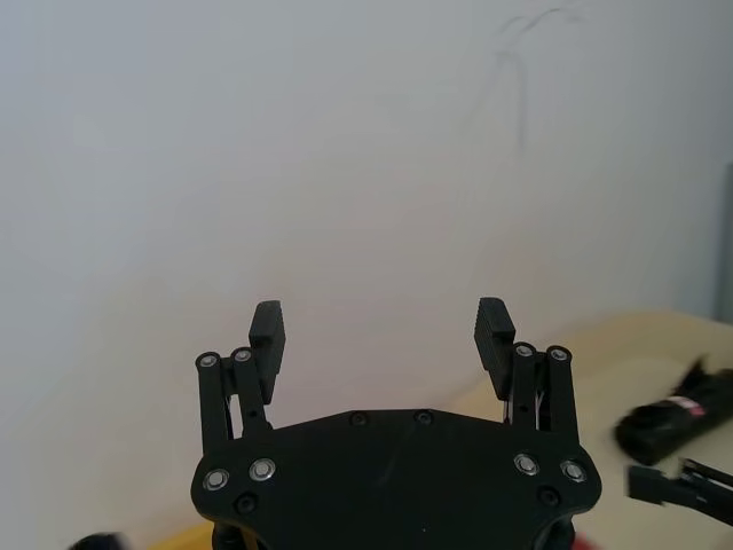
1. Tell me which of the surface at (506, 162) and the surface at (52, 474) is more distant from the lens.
the surface at (506, 162)
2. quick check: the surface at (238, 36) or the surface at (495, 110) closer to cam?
the surface at (238, 36)
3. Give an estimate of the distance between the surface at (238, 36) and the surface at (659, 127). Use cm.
60.4 cm
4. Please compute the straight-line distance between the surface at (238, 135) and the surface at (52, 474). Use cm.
30.4 cm
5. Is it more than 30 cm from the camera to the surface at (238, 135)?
yes
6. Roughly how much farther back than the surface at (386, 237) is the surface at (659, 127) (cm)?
18.8 cm
